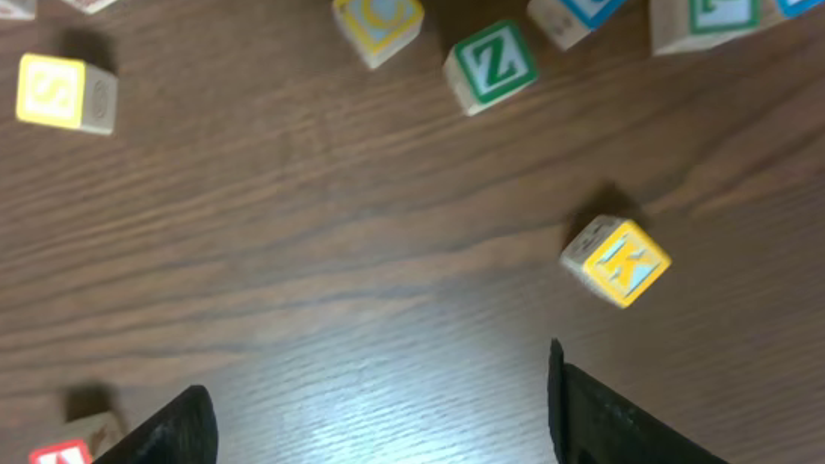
Question: Where is the yellow block at column 52, row 76 left-right relative to the gripper fingers, and how far?
Answer: 0.145 m to the left

Question: how much further does the gripper need to advance to be level with the yellow block at column 52, row 76
Answer: 0.159 m

Question: Which direction along the image's vertical axis must the gripper shift to point at the yellow block at column 52, row 76?
Answer: Up

